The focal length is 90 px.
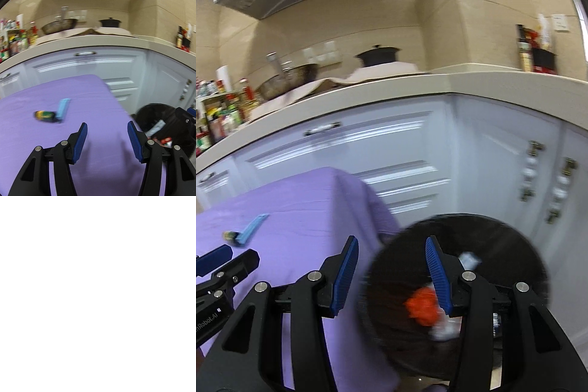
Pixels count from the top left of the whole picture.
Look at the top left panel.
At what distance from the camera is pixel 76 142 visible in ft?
0.258

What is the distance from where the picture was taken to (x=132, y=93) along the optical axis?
0.728m

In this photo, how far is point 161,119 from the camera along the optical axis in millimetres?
353

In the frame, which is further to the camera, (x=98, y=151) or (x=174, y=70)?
(x=174, y=70)

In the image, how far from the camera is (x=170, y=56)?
1.102 feet

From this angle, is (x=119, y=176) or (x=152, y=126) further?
(x=152, y=126)

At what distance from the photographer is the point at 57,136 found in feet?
0.546

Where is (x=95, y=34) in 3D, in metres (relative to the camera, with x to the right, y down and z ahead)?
(-0.022, -0.374, 0.459)

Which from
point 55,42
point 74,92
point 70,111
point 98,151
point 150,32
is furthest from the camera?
point 150,32

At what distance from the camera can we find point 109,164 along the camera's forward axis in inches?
4.86

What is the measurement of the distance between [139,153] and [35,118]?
0.820ft

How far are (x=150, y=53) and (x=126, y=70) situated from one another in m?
0.217

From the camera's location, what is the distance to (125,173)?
0.107 m

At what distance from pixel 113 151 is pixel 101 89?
204 mm

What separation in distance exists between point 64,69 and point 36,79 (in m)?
0.205

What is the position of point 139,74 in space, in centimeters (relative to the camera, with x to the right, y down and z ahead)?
(30.6, -17.9, 63.1)

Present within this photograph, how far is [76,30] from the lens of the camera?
0.466 metres
